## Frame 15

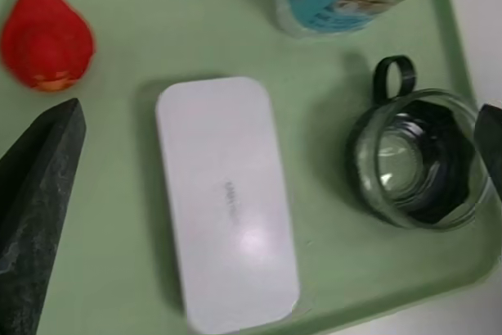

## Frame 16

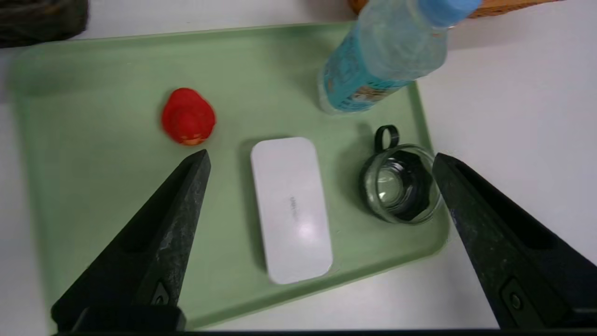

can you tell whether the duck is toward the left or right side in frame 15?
Left.
